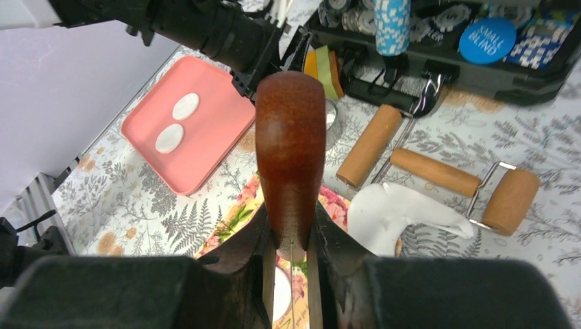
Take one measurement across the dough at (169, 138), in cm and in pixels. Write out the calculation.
Real span ≈ 6.3 cm
Opposite edges: (157, 151), (182, 126)
Apparent span = √((182 - 157)² + (151 - 126)²) = 35 px
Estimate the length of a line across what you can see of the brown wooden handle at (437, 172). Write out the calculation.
Real span ≈ 8.9 cm
Opposite edges: (391, 155), (476, 188)
Apparent span = √((476 - 391)² + (188 - 155)²) = 91 px
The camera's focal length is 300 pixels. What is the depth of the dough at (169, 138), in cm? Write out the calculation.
Distance from the camera = focal length · real span / apparent span = 300 · 6.3 / 35 = 54.0 cm
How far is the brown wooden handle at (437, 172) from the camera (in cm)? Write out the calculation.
Distance from the camera = focal length · real span / apparent span = 300 · 8.9 / 91 = 29.3 cm
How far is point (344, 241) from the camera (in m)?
0.089
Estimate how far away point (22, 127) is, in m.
0.642
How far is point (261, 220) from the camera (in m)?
0.109
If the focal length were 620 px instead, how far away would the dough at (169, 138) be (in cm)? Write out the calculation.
Distance from the camera = focal length · real span / apparent span = 620 · 6.3 / 35 = 111.6 cm
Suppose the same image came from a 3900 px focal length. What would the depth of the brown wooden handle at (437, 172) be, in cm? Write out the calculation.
Distance from the camera = focal length · real span / apparent span = 3900 · 8.9 / 91 = 381.4 cm
